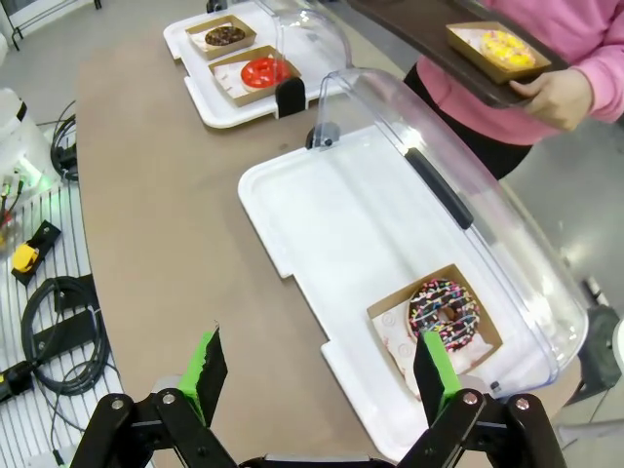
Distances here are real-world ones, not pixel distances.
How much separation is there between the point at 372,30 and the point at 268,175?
2.474 metres

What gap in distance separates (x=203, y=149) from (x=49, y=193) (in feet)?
1.549

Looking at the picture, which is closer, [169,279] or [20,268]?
[169,279]

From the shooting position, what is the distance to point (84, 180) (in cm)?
53.2

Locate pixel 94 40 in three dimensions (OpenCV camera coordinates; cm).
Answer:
(-189.3, -174.3, 228.7)

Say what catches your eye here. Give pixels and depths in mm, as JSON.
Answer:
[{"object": "sprinkled chocolate donut", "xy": [446, 310], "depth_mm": 410}]

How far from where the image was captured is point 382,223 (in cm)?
50.5

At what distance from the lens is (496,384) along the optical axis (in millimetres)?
369

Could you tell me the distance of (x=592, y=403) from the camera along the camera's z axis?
1.102 metres

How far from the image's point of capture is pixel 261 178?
0.514m

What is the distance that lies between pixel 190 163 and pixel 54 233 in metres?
0.387

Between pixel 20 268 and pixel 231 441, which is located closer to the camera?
pixel 231 441

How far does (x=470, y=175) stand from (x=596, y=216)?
2.149 meters

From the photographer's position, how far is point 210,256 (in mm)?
477

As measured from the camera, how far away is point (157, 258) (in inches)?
18.57

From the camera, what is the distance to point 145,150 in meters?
0.563

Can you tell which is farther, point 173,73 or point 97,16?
point 97,16

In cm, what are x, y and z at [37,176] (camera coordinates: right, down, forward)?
(-67.8, -15.9, 67.4)
